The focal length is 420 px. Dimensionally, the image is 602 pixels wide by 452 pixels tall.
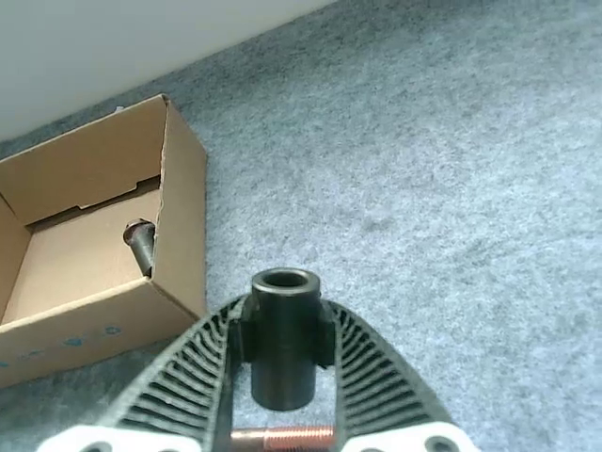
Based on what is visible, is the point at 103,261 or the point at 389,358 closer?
the point at 389,358

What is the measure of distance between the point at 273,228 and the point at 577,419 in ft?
0.566

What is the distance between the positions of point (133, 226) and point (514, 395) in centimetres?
22.8

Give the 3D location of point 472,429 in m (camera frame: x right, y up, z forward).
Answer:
(0.062, -0.078, 0.163)

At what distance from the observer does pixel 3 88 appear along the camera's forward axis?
0.414 meters

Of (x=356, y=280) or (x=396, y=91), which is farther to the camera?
(x=396, y=91)

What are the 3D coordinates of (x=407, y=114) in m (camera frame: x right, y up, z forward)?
(0.063, 0.073, 0.277)

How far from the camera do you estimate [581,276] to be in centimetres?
18.3

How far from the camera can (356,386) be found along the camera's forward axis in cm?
9.0

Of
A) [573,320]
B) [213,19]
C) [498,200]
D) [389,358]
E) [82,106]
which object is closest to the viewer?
[389,358]

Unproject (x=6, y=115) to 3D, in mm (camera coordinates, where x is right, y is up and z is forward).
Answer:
(-314, 114, 435)

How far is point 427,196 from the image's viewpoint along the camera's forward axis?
234 millimetres

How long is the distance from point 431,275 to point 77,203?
26.0 cm

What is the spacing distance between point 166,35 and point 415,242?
323 millimetres

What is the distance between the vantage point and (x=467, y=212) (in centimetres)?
22.0

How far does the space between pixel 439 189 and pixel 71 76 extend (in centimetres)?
37.7

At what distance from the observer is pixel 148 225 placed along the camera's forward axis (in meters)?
0.270

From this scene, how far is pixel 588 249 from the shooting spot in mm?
189

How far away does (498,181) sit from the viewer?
225mm

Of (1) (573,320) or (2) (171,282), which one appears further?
(2) (171,282)

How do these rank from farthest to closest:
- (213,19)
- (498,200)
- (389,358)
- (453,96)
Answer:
(213,19) → (453,96) → (498,200) → (389,358)

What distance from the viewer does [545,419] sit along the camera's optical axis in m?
0.158

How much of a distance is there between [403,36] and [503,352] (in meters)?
0.251
